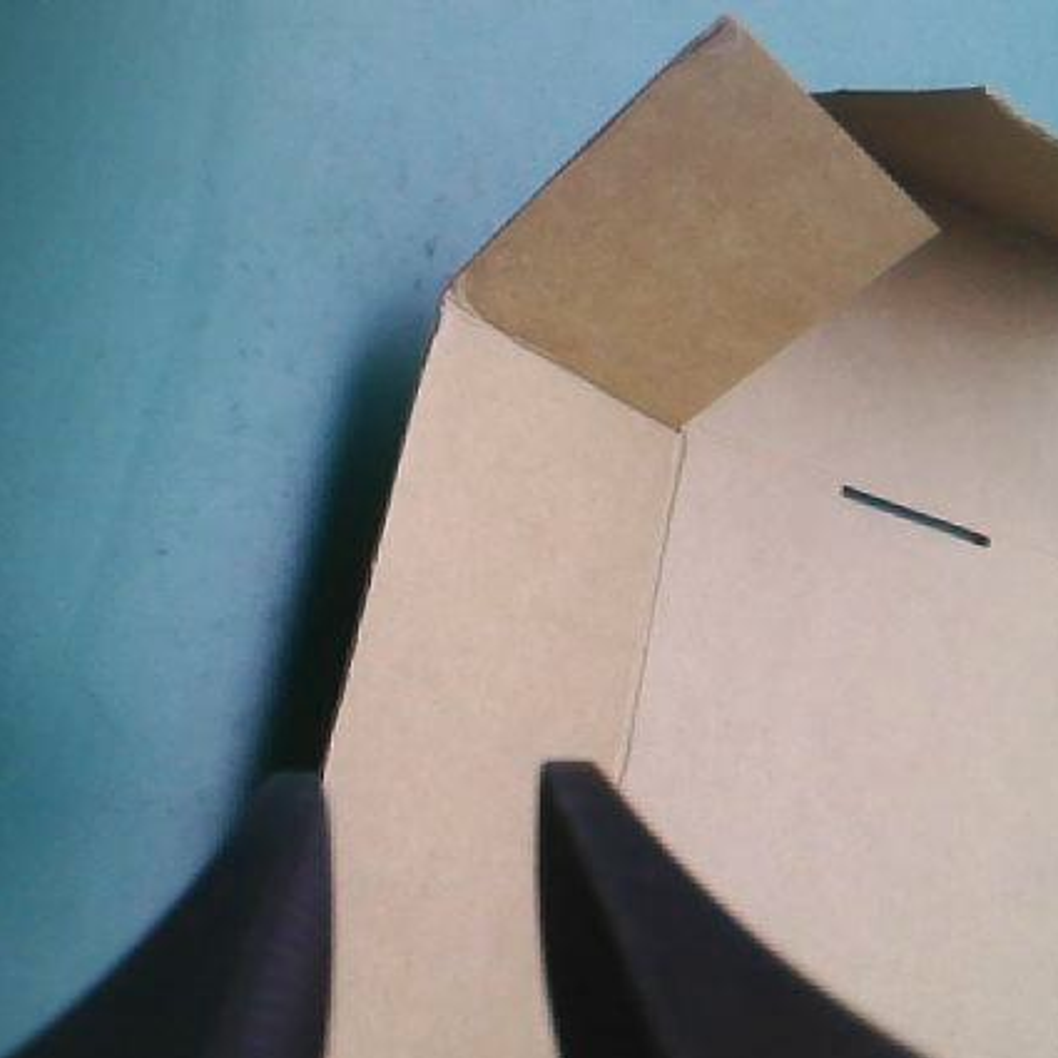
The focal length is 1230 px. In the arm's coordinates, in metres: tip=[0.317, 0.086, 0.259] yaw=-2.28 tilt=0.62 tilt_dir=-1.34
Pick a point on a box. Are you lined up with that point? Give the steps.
Box: at (758, 529)
Going straight down, the gripper lands at: (156, 775)
Error right in the picture ~ 0.154 m
Error up in the picture ~ 0.056 m
Picture right, in the arm's axes = (cos(yaw), sin(yaw)) = (cos(-2.28), sin(-2.28)) = (-0.651, -0.759)
Picture up, in the arm's axes = (-sin(yaw), cos(yaw)) = (0.759, -0.651)
Move = error right * picture right + error up * picture up = 0.154 * (-0.651, -0.759) + 0.056 * (0.759, -0.651) = (-0.058, -0.153) m
Goal = tip + move = (0.317, 0.086) + (-0.058, -0.153) = (0.259, -0.067) m
Distance to move = sqrt((-0.058)**2 + (-0.153)**2) = 0.164 m
Lined up (within 0.02 m)? 0.164 >= 0.02, so no
